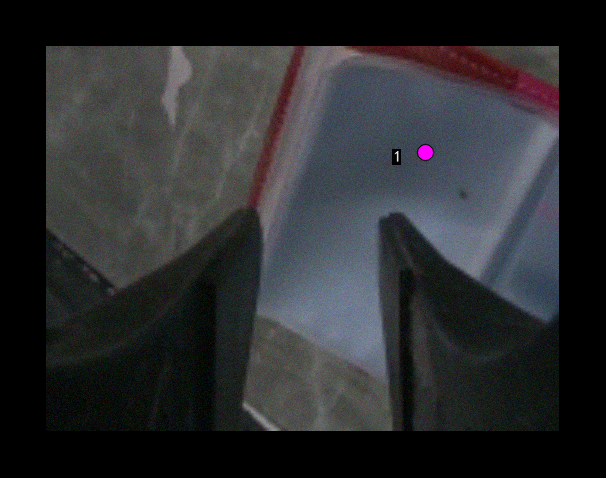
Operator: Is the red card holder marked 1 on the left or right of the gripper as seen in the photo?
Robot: Right
